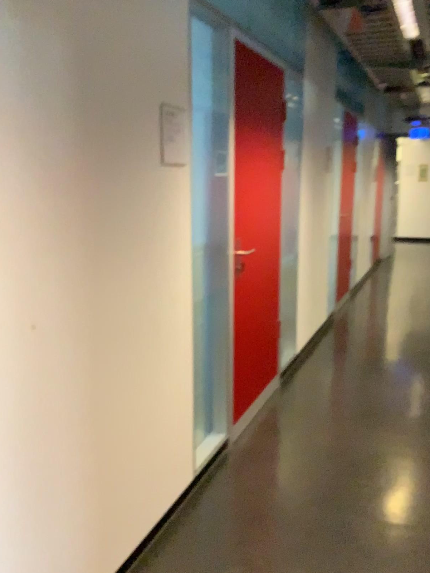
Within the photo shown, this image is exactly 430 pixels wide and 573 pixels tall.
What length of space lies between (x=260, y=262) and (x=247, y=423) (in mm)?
966

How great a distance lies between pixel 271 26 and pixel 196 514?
326cm

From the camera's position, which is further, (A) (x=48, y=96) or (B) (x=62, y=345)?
(B) (x=62, y=345)

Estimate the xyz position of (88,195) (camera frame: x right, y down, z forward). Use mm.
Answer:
(-376, -271, 1735)

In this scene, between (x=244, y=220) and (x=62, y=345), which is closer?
(x=62, y=345)

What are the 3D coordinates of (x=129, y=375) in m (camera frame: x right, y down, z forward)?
(-0.29, 0.31, 2.00)

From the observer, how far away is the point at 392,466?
114 inches

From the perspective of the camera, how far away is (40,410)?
161 cm

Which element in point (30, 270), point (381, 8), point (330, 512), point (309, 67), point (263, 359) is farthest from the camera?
point (309, 67)

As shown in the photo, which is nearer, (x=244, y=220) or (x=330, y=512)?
(x=330, y=512)

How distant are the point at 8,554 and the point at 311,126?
3109 mm

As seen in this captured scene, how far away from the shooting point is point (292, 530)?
2.38 metres

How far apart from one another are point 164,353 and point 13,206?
1.03m

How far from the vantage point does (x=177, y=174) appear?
2261mm

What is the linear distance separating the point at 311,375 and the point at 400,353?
2.94 ft

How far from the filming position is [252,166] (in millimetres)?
3090

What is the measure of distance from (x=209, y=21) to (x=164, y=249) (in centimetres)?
129

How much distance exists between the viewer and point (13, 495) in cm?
151

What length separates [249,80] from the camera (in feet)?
10.3

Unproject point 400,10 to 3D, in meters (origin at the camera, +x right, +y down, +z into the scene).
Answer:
(0.91, -1.36, 2.82)

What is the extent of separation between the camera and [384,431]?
3.30 m

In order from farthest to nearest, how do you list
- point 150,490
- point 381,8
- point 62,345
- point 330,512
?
point 381,8, point 330,512, point 150,490, point 62,345

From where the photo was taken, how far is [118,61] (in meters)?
1.86
